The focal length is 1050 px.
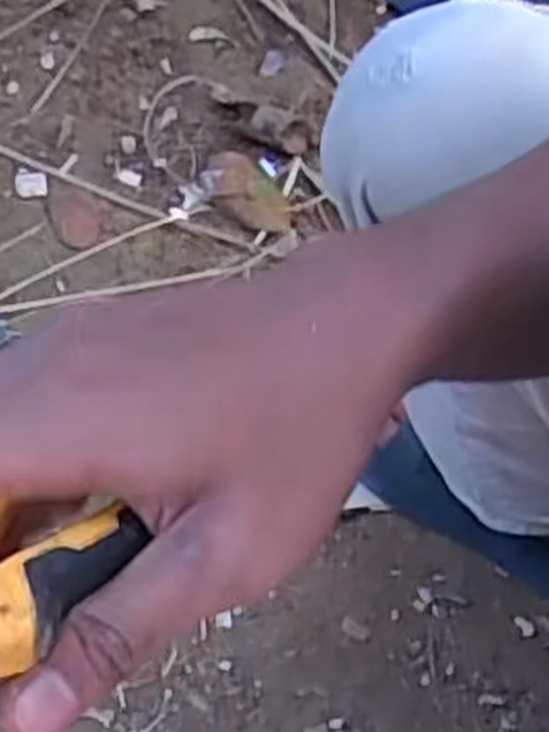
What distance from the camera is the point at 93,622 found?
0.768ft

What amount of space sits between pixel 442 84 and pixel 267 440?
0.780 ft

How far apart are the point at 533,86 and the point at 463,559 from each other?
1.413 ft

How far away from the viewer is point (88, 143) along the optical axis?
39.59 inches

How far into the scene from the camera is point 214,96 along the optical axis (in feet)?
3.37

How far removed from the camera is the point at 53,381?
0.24 meters

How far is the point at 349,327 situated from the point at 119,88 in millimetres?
836

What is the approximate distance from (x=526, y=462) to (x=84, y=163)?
553mm

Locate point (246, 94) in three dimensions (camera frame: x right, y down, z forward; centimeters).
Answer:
(-2.7, -25.5, 102.2)

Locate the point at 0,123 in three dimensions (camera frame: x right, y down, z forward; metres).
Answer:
(-0.264, -0.232, 1.028)

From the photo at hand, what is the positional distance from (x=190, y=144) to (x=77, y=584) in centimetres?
81.3

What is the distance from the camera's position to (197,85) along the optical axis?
103.5 cm

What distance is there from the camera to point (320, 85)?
1.03 meters

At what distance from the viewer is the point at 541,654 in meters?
0.76

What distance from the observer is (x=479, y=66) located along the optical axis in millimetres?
433

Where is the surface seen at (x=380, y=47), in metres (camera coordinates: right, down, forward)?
(0.044, -0.132, 0.452)

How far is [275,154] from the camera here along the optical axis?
0.97m

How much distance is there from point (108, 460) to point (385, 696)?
558mm
